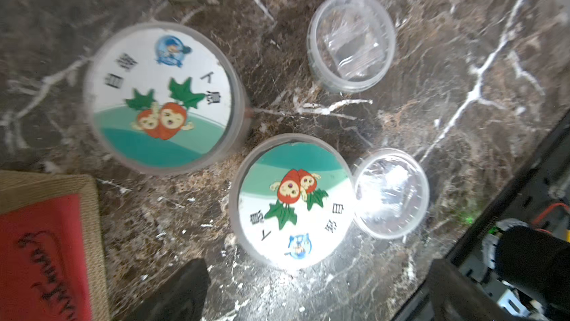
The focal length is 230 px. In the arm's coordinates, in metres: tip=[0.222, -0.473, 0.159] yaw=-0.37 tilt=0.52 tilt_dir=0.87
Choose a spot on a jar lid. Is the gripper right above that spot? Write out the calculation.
Jar lid: pixel (292, 189)
Where the gripper would land: (303, 227)
Offset right in the picture ~ -0.007 m
Offset up in the picture ~ 0.024 m
Picture right, in the arm's axes = (cos(yaw), sin(yaw)) = (cos(-0.37), sin(-0.37)) = (0.932, -0.362)
Picture up, in the arm's axes = (-sin(yaw), cos(yaw)) = (0.362, 0.932)
Move = offset right * picture right + offset up * picture up = -0.007 * (0.932, -0.362) + 0.024 * (0.362, 0.932) = (0.002, 0.025) m
Target = tip + move = (0.222, -0.473) + (0.002, 0.025) = (0.224, -0.448) m
Length of the move = sqrt(0.002**2 + 0.025**2) = 0.025 m
Lined up (within 0.02 m)? 0.025 >= 0.02, so no
